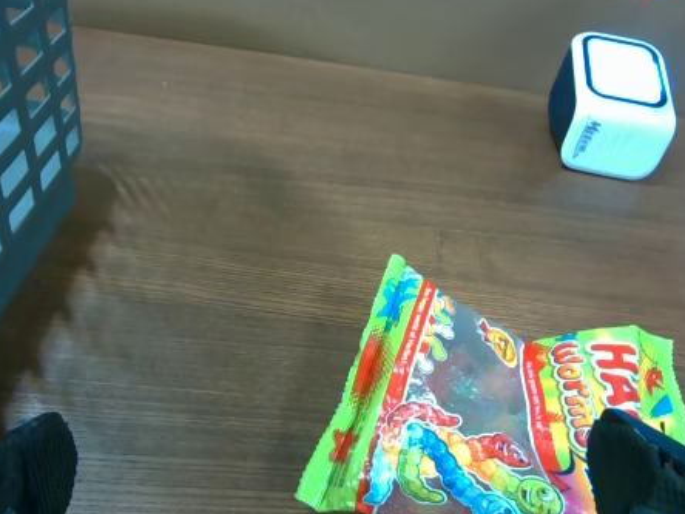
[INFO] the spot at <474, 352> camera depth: 26.2 centimeters.
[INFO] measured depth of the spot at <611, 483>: 8.4 centimeters.
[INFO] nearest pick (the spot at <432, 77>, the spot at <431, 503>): The spot at <431, 503>.
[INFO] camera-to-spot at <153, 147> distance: 40.9 centimeters.
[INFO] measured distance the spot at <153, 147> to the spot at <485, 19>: 38.0 centimeters.
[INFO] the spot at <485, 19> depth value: 54.7 centimeters.
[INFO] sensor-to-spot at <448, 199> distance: 40.7 centimeters.
